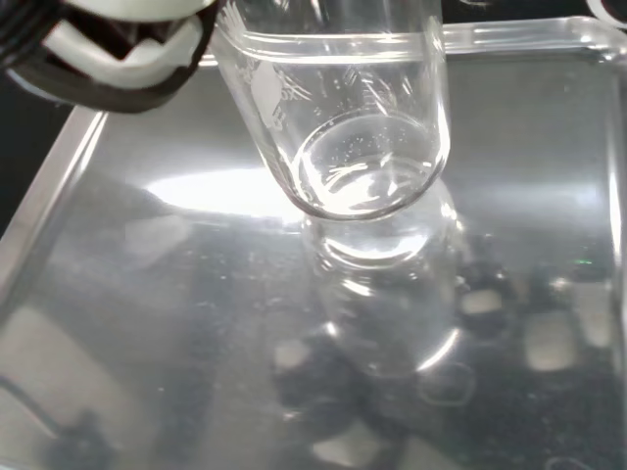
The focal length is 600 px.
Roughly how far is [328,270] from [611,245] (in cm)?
7.4

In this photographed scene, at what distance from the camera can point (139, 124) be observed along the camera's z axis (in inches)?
8.64

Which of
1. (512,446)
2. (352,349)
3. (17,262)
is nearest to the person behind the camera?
(512,446)

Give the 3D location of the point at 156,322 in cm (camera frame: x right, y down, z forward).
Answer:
(-4.6, 2.5, 17.2)

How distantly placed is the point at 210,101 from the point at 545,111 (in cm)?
11.4

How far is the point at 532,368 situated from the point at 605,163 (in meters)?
0.064

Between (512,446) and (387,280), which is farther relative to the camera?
(387,280)

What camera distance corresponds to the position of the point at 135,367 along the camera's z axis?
165mm

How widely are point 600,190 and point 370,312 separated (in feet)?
0.230

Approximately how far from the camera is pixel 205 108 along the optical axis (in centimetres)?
21.7

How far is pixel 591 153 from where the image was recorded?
0.557 ft

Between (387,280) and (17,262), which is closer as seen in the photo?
(387,280)

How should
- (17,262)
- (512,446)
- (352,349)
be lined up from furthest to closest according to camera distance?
(17,262), (352,349), (512,446)

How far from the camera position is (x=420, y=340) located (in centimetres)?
15.2

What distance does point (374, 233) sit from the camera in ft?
0.562

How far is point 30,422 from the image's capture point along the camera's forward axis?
0.163 m

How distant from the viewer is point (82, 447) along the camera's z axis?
15.6cm

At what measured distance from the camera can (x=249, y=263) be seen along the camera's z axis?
6.93 inches

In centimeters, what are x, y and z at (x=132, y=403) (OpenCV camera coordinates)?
(-4.9, 4.5, 16.0)

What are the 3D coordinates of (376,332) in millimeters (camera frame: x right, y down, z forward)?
(16, 25, 156)

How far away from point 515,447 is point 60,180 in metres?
0.167

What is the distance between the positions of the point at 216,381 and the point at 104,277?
53 millimetres
